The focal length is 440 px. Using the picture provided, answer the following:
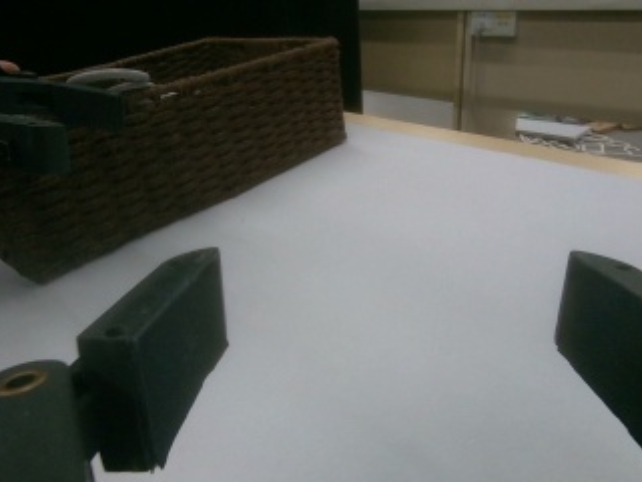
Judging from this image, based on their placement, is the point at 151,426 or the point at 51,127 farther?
the point at 51,127

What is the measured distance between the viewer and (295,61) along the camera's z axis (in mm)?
476

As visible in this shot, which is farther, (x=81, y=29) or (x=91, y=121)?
(x=81, y=29)

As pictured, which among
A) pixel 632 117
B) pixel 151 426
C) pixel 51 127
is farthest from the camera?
pixel 632 117

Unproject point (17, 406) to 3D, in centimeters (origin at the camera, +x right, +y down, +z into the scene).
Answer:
(-3.8, 2.1, 5.8)

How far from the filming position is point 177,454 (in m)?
0.220

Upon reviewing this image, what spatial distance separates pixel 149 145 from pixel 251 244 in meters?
0.124

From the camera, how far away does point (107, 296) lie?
342 mm

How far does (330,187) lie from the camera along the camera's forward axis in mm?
455

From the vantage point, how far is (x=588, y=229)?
334mm

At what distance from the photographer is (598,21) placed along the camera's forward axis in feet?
4.441

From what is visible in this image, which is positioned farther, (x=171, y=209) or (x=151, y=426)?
(x=171, y=209)

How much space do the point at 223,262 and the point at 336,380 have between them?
15.8 cm

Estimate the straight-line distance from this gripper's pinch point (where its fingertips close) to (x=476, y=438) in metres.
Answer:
0.140

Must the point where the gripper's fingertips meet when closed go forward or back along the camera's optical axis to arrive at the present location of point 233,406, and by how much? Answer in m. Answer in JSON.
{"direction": "forward", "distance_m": 0.128}

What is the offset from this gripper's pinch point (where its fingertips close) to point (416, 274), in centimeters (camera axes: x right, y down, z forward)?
(5.4, 1.8, 20.5)

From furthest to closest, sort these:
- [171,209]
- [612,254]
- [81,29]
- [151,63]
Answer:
[81,29]
[151,63]
[171,209]
[612,254]

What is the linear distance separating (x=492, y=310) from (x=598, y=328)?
0.657ft

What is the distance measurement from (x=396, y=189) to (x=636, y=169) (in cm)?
27.4

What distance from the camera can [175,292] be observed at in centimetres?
7.9

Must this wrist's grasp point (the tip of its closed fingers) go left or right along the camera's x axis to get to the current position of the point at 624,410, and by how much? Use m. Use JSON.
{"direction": "right", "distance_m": 0.040}

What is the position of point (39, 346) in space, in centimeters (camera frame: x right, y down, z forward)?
(-18.8, 7.1, 30.4)

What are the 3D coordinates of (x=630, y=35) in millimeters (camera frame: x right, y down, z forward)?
(986, -655, 1310)

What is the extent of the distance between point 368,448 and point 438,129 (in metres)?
0.506

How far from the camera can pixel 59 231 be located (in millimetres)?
363

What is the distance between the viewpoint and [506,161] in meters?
0.458

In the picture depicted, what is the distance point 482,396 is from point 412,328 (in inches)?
2.42
